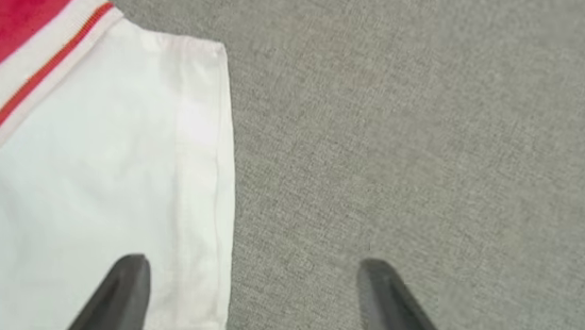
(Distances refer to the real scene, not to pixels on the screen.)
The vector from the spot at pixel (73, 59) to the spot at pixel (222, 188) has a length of 7.7 cm.
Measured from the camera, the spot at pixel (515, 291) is 23.0 cm away.
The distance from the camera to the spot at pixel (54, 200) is 18.8 cm.
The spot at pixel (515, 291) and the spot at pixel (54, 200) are 19.2 cm apart.
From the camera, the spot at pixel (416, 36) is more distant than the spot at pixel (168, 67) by 3.7 cm.
